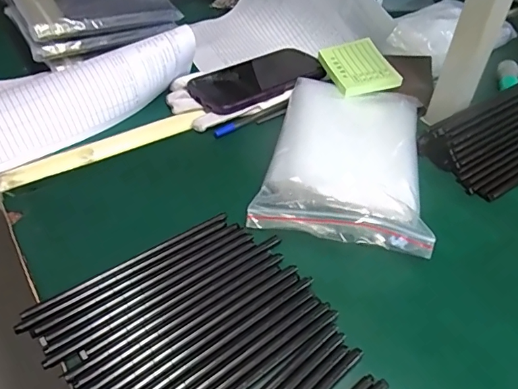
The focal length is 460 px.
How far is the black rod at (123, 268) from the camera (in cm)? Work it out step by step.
Edge pixels: (21, 318), (224, 218)
Physical size: about 18.0 cm
Apparent size = sqrt((224 - 21)^2 + (318 - 218)^2) = 226 px
Depth = focal length * physical size / apparent size = 460 * 18.0 / 226 = 36.6 cm
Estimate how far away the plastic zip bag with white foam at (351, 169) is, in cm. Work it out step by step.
Edge pixels: (248, 206), (435, 239)
Physical size: about 18.3 cm
Apparent size = sqrt((435 - 248)^2 + (239 - 206)^2) = 190 px
Depth = focal length * physical size / apparent size = 460 * 18.3 / 190 = 44.3 cm
